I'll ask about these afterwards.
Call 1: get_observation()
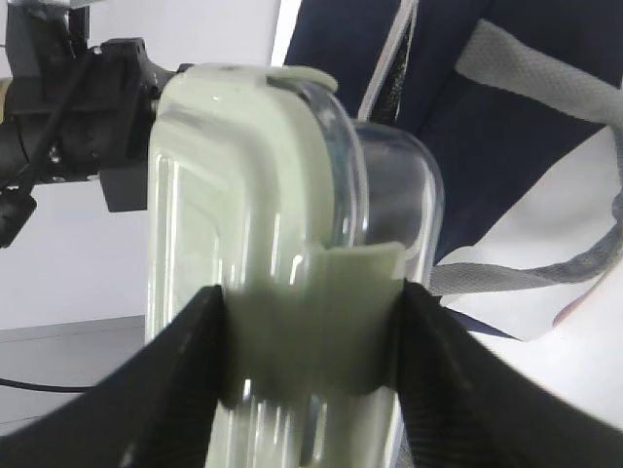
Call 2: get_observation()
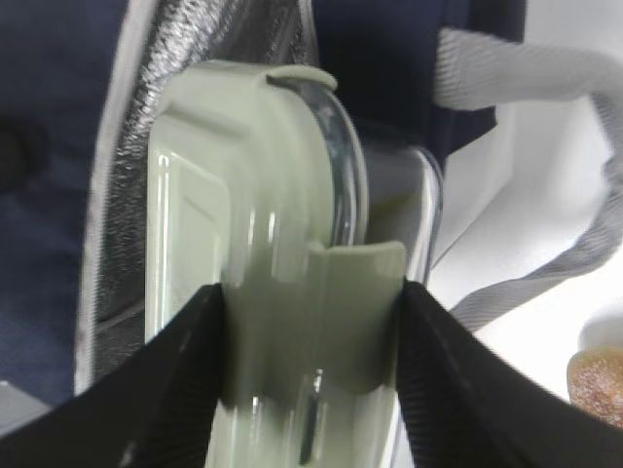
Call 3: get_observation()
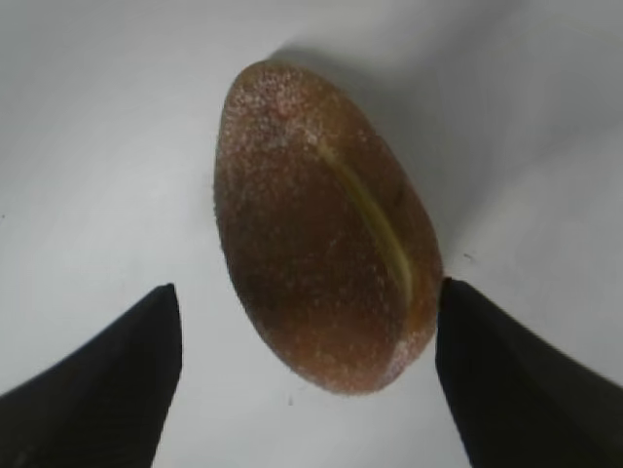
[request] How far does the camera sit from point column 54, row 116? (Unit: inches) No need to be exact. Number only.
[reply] 8
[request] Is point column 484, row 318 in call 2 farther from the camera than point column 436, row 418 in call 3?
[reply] yes
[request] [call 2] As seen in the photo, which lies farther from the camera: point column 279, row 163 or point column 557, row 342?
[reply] point column 557, row 342
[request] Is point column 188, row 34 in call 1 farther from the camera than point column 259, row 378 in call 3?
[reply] yes
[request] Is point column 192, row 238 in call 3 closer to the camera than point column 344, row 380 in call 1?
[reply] no
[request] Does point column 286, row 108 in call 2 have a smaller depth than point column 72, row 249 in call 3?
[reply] yes
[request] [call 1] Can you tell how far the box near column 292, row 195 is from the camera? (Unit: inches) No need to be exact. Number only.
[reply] 4
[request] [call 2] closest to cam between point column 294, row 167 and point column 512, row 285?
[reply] point column 294, row 167
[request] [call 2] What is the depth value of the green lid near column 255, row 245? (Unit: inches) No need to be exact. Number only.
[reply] 4
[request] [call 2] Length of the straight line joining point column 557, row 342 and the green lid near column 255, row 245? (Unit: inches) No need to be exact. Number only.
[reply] 9
